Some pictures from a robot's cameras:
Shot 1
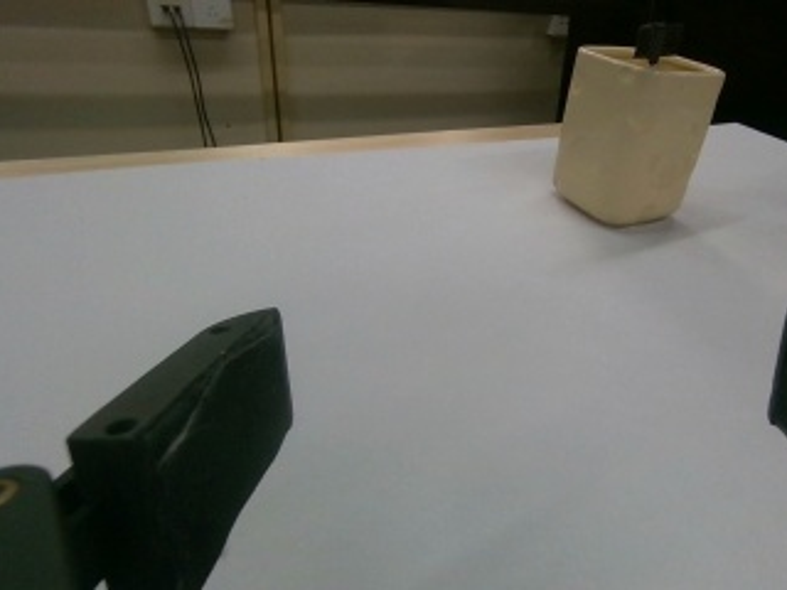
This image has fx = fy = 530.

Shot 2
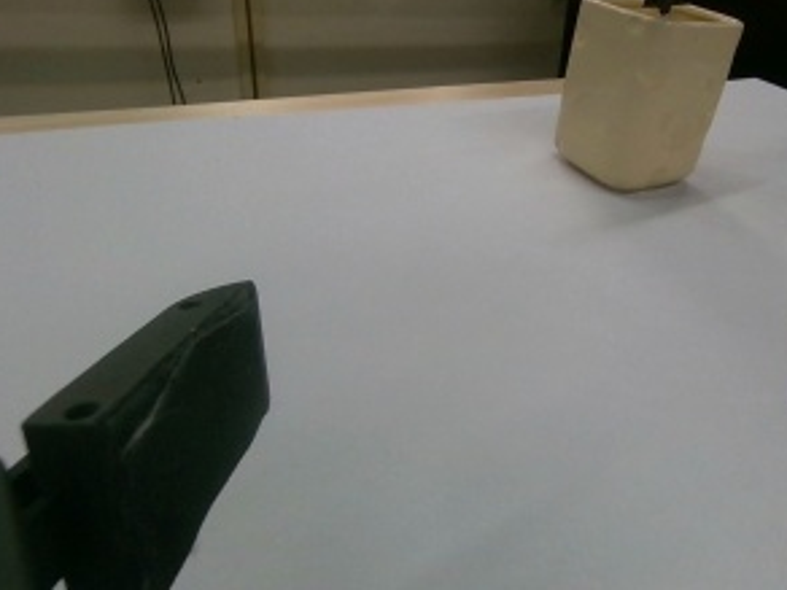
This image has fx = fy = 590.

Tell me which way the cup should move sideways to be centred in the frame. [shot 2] Left
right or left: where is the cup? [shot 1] Right
